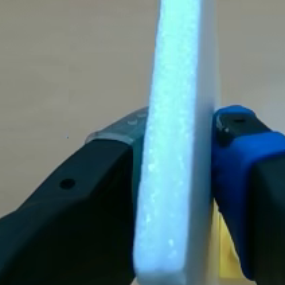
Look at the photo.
Q: Looking at this photo, would you say the point at x=135, y=42 is nearer to the camera than the point at x=45, y=206? Write 1 for yes and 0 for no.
A: 0
Q: Does the point at x=73, y=81 lie farther from the camera than the point at x=226, y=160? Write 1 for yes and 0 for no.
A: 1
Q: Need depth of the point at x=270, y=102 from the camera.
A: 30.9 centimeters
Q: Distance of the point at x=75, y=128 from the lens?
A: 33.0 centimeters
Q: Determine whether the point at x=222, y=42 is positioned at a distance of less than 14 centimeters from the camera. Write 1 for yes and 0 for no.
A: 0
